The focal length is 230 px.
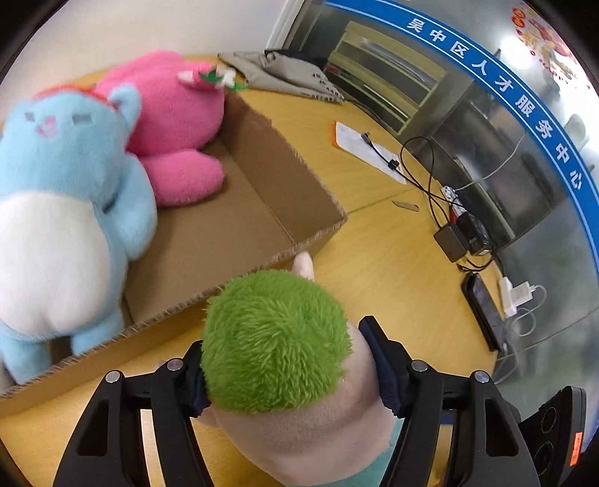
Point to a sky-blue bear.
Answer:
(70, 210)

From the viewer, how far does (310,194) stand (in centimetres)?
19.5

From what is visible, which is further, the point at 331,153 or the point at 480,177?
the point at 480,177

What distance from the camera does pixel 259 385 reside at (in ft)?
0.22

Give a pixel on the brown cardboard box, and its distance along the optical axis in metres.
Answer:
(269, 176), 0.228 metres

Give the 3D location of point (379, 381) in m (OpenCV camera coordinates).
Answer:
(0.034, 0.050, 0.080)

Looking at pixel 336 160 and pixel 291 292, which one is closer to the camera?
pixel 291 292

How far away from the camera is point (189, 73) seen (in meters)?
0.15

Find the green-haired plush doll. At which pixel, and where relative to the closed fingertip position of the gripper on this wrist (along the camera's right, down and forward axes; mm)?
(275, 338), offset (-6, -9, -60)

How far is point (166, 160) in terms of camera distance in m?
0.19

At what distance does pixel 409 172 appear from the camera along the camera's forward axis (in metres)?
0.48

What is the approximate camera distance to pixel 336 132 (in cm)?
41.6

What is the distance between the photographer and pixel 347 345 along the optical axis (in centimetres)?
8.2

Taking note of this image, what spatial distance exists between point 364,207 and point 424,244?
130mm

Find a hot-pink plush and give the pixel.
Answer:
[176, 124]

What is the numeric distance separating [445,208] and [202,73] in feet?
1.86

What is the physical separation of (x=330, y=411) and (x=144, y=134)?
0.798 ft

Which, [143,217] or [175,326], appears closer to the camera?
[175,326]

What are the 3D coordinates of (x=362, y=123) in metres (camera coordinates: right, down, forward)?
(0.187, -0.378, 0.551)

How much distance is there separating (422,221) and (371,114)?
480mm

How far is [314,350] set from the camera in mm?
73
